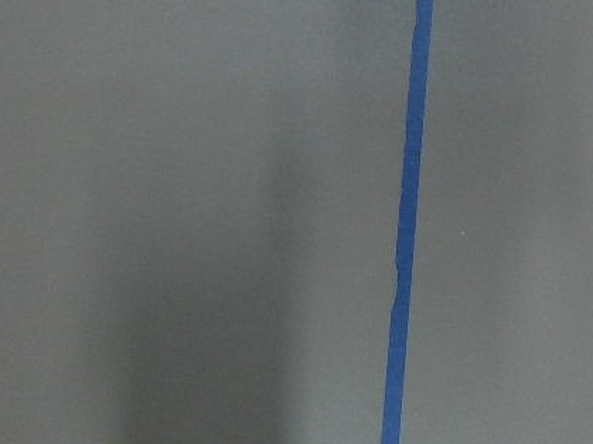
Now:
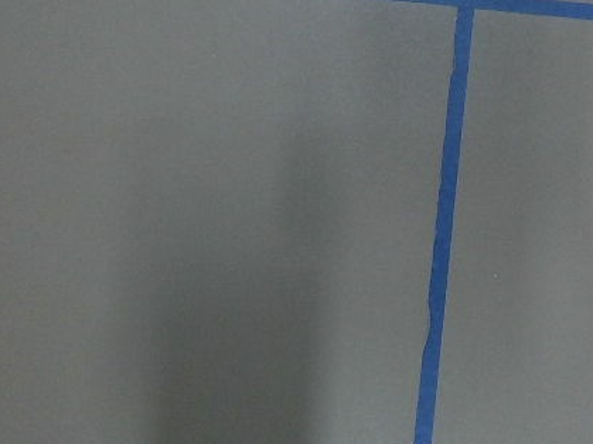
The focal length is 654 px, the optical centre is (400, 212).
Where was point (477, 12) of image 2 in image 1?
out of view
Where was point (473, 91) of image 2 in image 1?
[437, 47]
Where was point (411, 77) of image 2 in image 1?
[372, 33]
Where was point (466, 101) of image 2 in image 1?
[430, 57]
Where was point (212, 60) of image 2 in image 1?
[164, 19]
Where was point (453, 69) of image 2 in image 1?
[416, 25]
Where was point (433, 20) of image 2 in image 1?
out of view
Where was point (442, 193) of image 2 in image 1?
[406, 153]
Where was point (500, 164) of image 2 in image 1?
[466, 123]
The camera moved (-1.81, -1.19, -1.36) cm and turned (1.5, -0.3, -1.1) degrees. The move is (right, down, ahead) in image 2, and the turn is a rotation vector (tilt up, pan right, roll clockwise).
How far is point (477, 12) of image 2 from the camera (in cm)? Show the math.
Same point in image 1: out of view, so can't triangulate
Estimated depth ≈ 38.4 cm
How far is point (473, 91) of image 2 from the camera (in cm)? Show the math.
Same point in image 1: (437, 47)
Lens distortion: small
With the camera's turn undone = (437, 47) rotated by (-1.5, 0.3, 1.1) degrees = (443, 66)
Disparity in x = 443 − 473 = -30 px
Pixels from centre = 443 − 400 = 43 px
Depth = (focal length × move right − pixels from centre × move ahead) ÷ disparity = (654 × (-1.81) − 43 × (-1.36)) ÷ (-30) = (-1183.74 − (-58.48)) ÷ (-30) = -1125.26 ÷ (-30) = 37.5 cm
